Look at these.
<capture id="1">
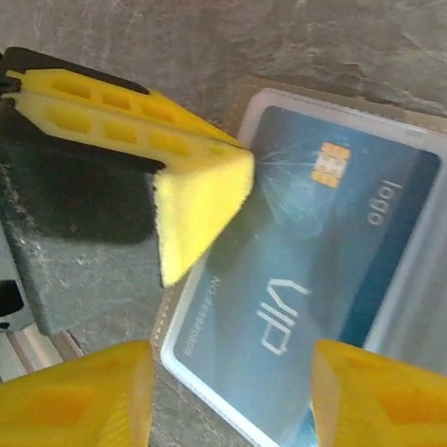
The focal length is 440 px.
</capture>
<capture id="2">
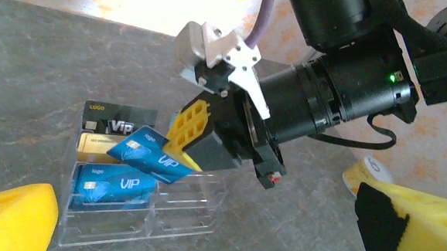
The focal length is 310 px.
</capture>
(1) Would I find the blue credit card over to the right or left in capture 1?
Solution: right
